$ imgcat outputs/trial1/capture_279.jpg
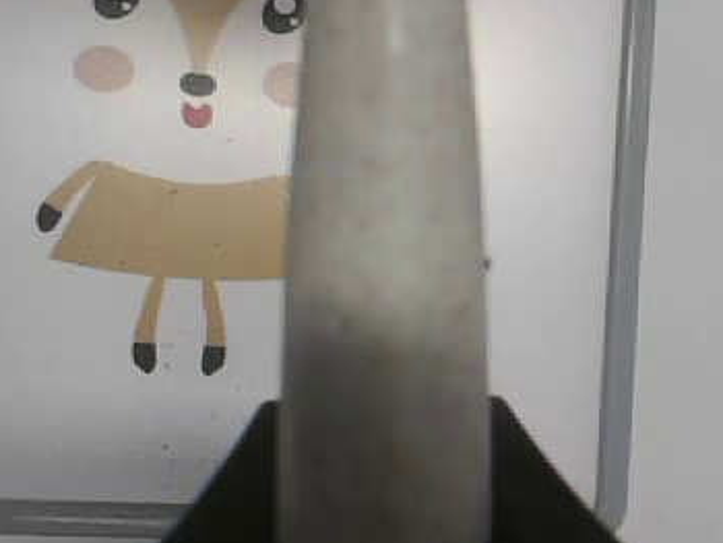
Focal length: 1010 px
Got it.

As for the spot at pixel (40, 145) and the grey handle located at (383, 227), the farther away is the spot at pixel (40, 145).
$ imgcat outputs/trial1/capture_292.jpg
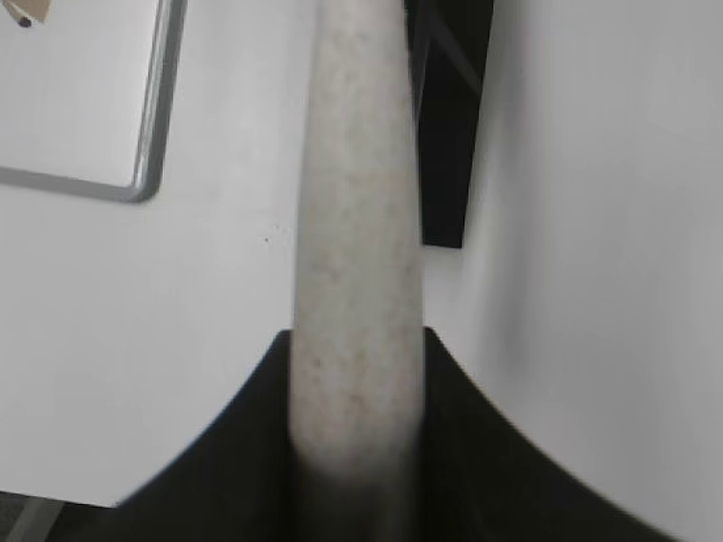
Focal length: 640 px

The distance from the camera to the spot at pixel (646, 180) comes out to 12.4 inches.
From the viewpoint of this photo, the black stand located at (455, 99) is 12.1 inches away.
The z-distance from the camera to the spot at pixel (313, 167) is 3.4 inches.
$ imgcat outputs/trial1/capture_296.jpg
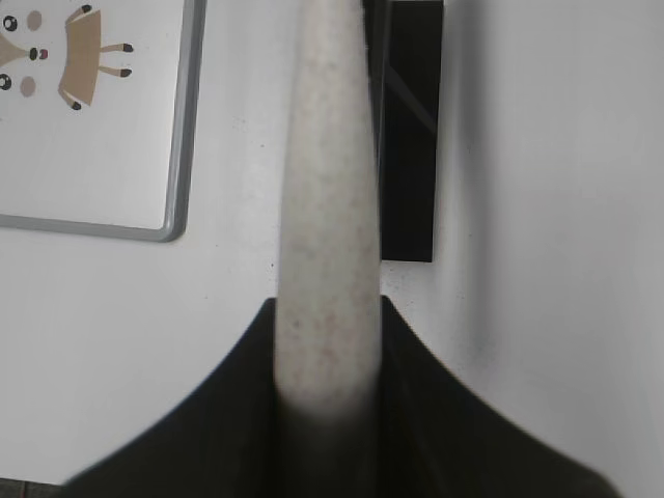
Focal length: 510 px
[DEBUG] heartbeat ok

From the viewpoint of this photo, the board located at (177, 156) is 12.8 inches away.
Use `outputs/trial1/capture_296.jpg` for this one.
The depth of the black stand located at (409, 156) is 12.1 inches.
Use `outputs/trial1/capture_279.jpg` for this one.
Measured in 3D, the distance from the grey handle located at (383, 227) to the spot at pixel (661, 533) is 7.9 inches.
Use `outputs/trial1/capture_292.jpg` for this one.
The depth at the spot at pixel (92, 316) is 13.4 inches.
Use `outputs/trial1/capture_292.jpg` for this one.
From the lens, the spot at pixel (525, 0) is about 12.2 inches away.
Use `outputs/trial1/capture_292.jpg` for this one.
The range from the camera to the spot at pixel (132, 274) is 13.3 inches.
